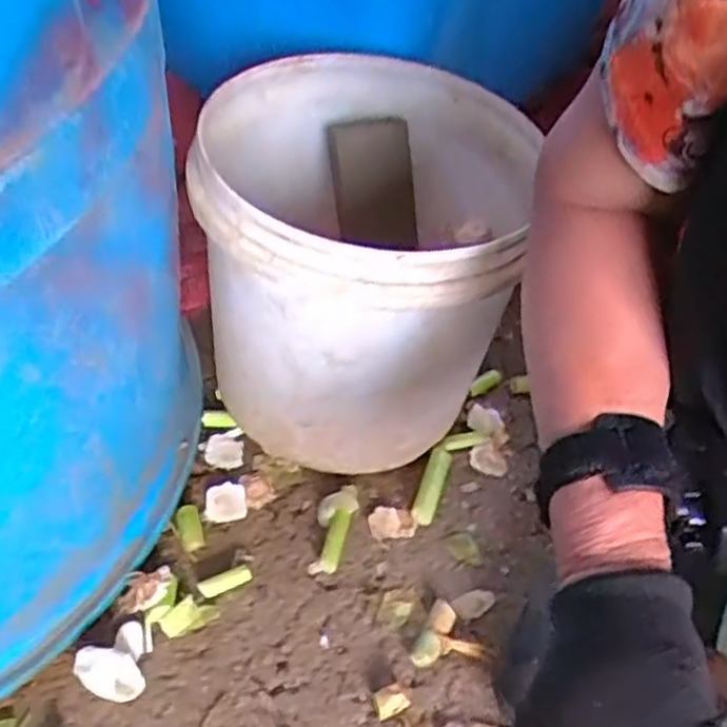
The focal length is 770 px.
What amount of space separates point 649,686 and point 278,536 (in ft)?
1.171

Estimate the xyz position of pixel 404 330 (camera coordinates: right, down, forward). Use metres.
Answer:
(0.025, -0.021, 0.479)

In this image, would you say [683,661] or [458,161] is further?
[458,161]

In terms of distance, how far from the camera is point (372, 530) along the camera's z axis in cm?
58.2

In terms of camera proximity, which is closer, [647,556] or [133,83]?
[647,556]

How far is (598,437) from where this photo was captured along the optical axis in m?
0.333

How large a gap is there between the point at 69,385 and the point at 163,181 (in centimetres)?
14.6

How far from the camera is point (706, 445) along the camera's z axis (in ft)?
1.167

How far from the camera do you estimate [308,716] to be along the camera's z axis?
1.625ft

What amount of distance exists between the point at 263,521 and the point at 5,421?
0.256m

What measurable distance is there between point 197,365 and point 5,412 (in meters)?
0.309

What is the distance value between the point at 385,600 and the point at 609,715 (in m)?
0.293

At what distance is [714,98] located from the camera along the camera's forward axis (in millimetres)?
295

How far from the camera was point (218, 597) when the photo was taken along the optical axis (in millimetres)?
545

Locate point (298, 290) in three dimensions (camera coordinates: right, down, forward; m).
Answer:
(-0.039, -0.044, 0.465)

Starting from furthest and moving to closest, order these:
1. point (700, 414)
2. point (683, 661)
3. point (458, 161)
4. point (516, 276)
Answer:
1. point (458, 161)
2. point (516, 276)
3. point (700, 414)
4. point (683, 661)

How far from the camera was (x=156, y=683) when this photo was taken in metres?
0.505

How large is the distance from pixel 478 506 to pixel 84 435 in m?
0.312

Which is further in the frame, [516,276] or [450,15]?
[450,15]

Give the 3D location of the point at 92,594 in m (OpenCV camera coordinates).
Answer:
(-0.184, 0.157, 0.524)

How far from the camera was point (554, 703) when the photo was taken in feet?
0.914

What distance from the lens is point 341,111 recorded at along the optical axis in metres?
0.616

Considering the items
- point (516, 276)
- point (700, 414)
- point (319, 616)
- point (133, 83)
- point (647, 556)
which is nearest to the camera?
point (647, 556)
